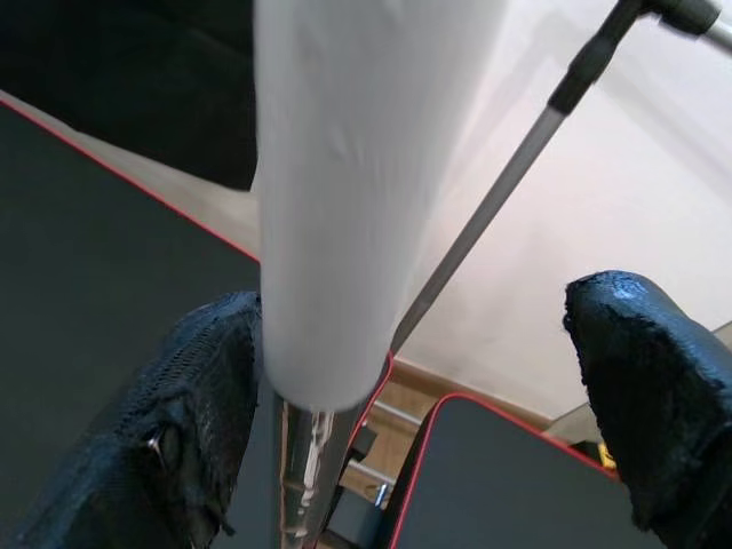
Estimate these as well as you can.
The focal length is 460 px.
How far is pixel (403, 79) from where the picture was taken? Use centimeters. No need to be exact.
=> Roughly 5 centimeters from the viewpoint.
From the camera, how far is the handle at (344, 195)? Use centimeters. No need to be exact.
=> It's roughly 5 centimeters from the lens.
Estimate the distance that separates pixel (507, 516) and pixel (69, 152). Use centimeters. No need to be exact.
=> It's about 51 centimeters.
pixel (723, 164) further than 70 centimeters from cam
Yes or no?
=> no
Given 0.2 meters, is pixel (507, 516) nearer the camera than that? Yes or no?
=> no
